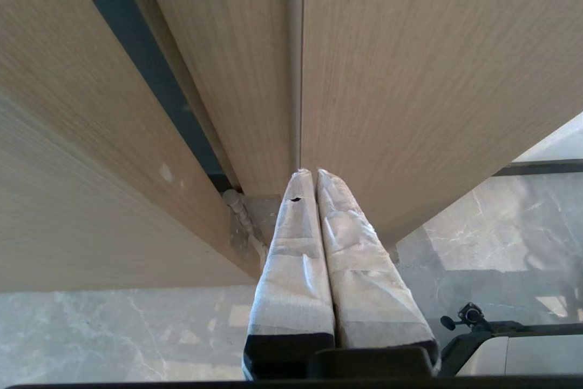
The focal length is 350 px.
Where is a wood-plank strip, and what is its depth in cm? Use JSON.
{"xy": [447, 80], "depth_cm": 18.9}
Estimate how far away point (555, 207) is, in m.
0.721
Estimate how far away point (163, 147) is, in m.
0.201
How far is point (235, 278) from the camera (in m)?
0.567
